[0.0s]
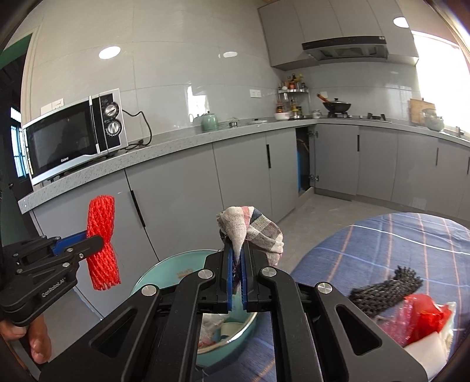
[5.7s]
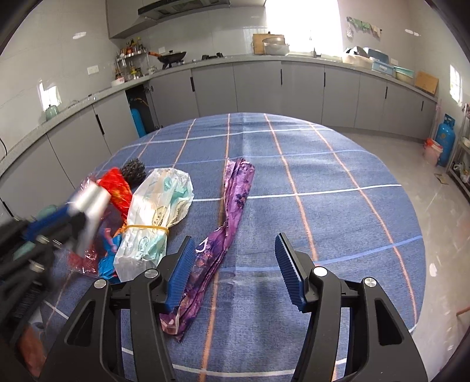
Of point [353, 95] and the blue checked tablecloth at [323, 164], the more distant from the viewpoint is point [353, 95].
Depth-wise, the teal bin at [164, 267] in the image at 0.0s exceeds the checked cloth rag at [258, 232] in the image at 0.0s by 8.2 inches.
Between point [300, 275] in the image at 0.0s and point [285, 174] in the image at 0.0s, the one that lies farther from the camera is point [285, 174] in the image at 0.0s.
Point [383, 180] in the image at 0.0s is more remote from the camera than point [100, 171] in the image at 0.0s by 29.2 inches.
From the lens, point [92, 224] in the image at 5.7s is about 4.6 inches away.
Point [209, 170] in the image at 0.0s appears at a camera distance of 31.3 inches.
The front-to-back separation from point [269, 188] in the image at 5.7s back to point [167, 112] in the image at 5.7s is 55.5 inches.
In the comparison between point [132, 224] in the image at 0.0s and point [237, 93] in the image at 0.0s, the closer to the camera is point [132, 224] in the image at 0.0s.
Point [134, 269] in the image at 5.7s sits 4.6 inches from the camera.
